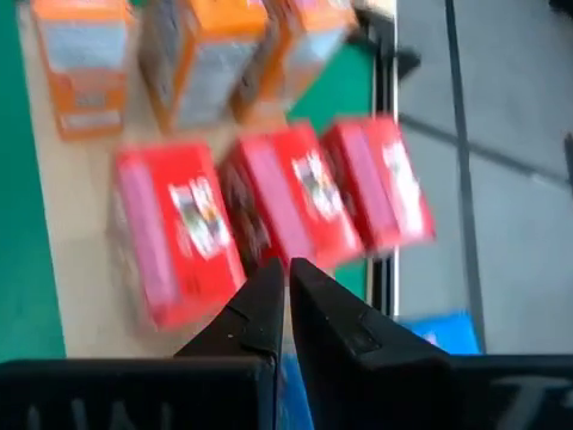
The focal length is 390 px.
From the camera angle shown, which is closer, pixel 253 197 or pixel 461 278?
pixel 253 197

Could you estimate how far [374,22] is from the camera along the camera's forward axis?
2.139 ft

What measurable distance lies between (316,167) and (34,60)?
0.231 metres

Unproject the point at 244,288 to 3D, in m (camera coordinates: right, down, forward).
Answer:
(-0.009, 0.016, 0.084)

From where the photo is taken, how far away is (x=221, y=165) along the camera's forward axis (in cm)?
20.1

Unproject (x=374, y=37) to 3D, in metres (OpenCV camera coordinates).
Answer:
(0.141, -0.288, 0.640)

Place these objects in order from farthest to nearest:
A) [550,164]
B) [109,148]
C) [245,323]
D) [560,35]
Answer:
[560,35], [550,164], [109,148], [245,323]

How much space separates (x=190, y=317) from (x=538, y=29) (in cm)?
324.4

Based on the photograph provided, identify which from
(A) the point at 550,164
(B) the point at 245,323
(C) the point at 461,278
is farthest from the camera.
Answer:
(A) the point at 550,164

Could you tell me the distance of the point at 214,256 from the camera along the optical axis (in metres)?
0.153

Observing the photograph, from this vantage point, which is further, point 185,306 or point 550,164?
point 550,164

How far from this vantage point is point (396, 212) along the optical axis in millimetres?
200

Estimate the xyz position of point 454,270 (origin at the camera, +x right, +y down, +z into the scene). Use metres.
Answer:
(0.693, 0.231, 1.675)

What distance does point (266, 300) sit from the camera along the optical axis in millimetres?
78

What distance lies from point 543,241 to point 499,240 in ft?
0.979

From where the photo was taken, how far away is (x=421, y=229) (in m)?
0.204

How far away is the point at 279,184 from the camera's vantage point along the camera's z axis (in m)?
0.177

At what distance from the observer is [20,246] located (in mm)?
352

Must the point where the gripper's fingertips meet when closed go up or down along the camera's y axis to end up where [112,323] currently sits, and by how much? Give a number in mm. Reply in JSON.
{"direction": "down", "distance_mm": 51}

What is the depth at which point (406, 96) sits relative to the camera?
1.897 meters

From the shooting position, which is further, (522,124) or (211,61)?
(522,124)

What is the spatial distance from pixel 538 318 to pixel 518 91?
128.8 centimetres

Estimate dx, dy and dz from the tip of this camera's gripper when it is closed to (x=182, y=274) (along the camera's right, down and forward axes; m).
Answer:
(-0.042, 0.004, 0.035)

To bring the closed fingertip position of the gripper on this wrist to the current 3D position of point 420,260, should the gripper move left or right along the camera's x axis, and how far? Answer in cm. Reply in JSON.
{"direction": "right", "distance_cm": 53.5}

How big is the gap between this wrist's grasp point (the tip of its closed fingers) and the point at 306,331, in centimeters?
2.5

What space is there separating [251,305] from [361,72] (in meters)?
0.613

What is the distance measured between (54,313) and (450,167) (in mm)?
1829
